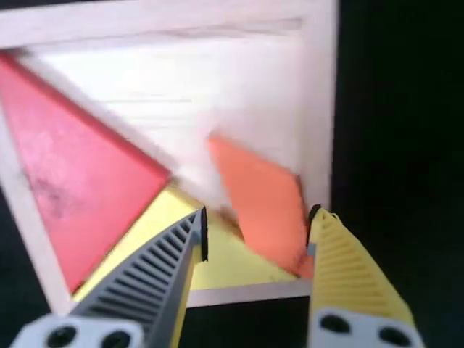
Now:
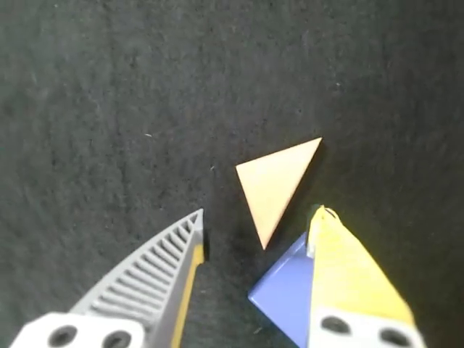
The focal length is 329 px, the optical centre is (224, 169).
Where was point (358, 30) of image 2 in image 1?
out of view
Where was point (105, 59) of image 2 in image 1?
out of view
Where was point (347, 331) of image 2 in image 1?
on the gripper
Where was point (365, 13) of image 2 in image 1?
out of view
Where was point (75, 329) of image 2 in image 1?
on the gripper
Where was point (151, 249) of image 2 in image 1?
on the gripper
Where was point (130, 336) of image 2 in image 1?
on the gripper
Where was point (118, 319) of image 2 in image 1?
on the gripper
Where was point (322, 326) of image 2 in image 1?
on the gripper
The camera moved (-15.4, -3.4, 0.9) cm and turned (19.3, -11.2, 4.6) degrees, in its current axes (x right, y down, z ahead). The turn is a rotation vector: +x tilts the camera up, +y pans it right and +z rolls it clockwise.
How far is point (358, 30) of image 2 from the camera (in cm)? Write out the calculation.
Match in image 1: out of view, so can't triangulate
Estimated depth ≈ 12.5 cm
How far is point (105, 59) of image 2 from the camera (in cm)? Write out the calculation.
Match in image 1: out of view, so can't triangulate
Estimated depth ≈ 13.8 cm
